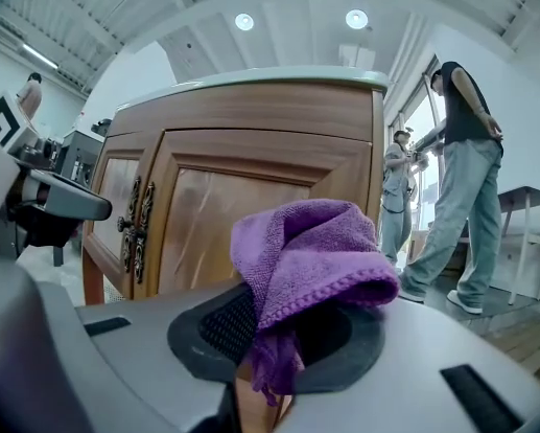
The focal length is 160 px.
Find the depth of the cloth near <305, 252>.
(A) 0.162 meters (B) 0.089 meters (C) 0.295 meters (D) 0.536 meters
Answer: (B)
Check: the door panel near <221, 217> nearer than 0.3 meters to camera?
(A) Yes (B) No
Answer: (A)
